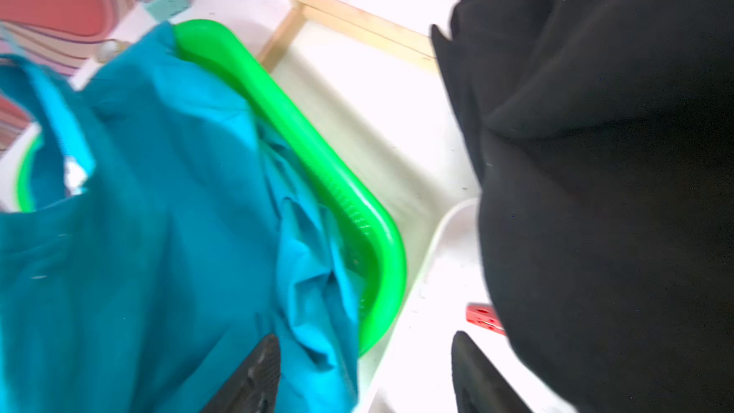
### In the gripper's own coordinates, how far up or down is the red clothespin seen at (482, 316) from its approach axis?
14.5 centimetres down

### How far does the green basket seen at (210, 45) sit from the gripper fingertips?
About 36.8 centimetres

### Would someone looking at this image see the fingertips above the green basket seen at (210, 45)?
No

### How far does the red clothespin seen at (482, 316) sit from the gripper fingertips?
About 22.8 centimetres

